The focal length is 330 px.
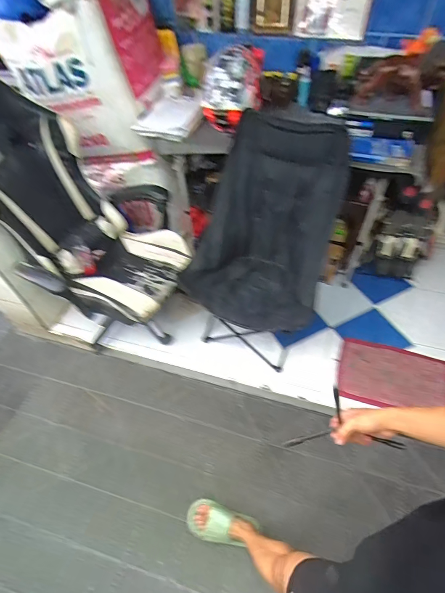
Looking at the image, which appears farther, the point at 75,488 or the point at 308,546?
the point at 75,488

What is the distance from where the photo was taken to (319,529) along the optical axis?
1.18 meters

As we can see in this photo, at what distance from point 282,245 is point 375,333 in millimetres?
682

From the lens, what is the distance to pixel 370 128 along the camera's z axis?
1.49m

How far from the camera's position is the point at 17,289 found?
1.61 m

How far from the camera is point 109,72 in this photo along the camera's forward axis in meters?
1.48

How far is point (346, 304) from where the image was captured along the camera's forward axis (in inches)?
71.23

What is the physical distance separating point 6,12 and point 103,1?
39.0cm

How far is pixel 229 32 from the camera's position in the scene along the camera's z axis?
1792mm

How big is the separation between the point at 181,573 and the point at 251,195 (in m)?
1.51

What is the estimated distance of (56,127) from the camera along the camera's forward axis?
4.747 feet

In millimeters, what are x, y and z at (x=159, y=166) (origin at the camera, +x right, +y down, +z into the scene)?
(-312, -644, 1769)

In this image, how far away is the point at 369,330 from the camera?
1681 millimetres

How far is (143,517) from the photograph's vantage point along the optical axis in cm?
127.1

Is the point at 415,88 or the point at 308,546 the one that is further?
the point at 415,88

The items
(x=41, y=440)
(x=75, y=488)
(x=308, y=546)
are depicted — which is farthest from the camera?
(x=41, y=440)

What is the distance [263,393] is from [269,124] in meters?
1.17

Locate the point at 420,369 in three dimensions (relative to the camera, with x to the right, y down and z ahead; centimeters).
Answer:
(96.4, 36.1, 150.5)

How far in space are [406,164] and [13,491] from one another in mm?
2108

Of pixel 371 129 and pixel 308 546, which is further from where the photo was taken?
pixel 371 129

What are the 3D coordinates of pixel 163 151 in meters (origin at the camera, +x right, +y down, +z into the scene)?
(-0.273, -0.676, 1.672)

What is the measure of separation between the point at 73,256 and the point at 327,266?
1.28 m

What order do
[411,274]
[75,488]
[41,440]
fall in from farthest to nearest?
[411,274] > [41,440] > [75,488]
